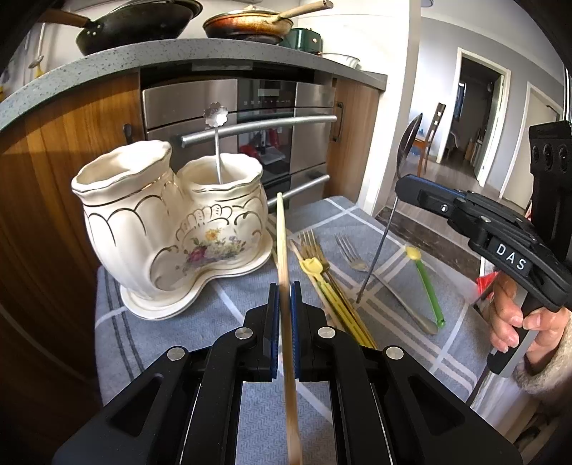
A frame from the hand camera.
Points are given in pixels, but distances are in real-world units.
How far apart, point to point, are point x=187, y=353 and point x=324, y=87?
726mm
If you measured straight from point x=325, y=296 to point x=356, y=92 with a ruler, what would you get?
813mm
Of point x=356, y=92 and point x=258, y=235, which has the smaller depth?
Point x=258, y=235
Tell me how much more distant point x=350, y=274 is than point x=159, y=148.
119mm
